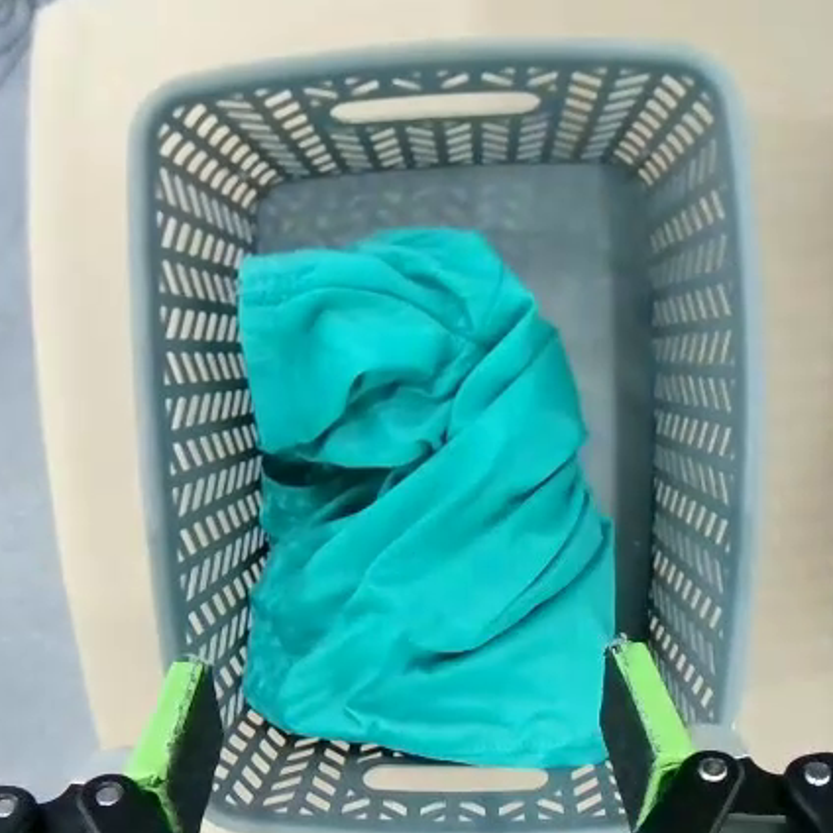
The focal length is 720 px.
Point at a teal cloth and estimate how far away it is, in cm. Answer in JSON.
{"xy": [431, 598], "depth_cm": 27.4}
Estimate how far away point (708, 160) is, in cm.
23.6
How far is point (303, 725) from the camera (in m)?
0.293
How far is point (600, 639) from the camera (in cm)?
30.2
